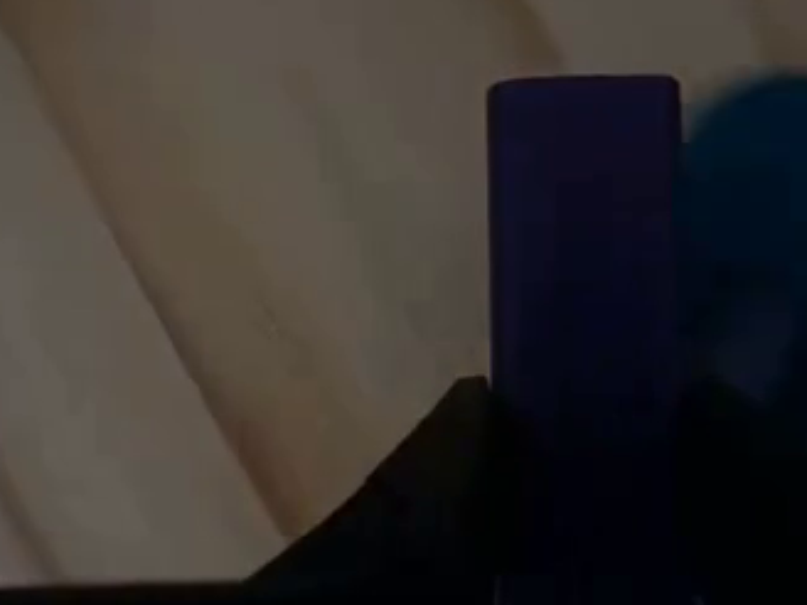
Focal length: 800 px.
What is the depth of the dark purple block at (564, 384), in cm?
9.7
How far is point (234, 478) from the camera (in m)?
0.236
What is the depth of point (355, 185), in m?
0.221
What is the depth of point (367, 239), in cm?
22.2
